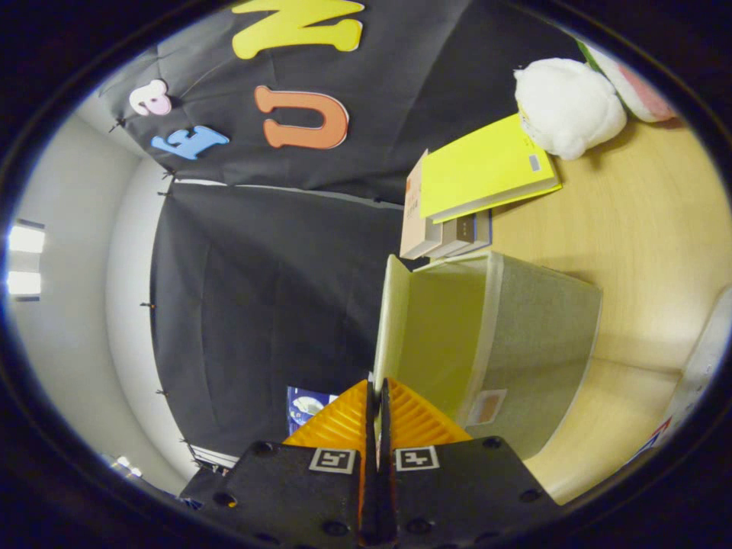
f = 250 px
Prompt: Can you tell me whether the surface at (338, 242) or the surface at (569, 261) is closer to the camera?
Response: the surface at (569, 261)

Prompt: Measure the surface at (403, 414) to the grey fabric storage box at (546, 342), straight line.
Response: 120 millimetres

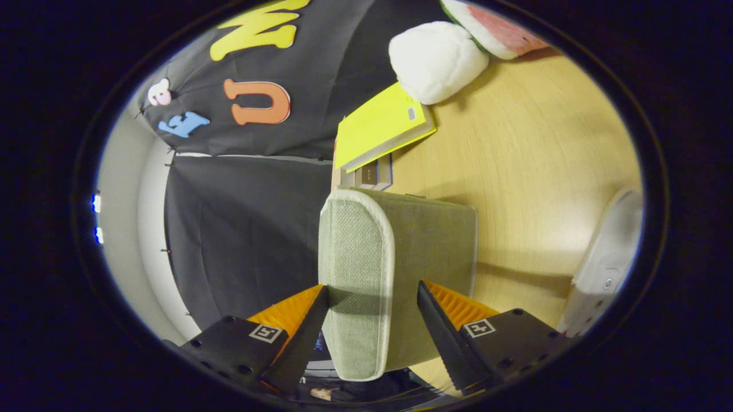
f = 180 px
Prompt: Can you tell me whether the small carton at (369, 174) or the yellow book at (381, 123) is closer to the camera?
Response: the yellow book

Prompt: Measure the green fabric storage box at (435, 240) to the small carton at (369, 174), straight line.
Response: 312 millimetres

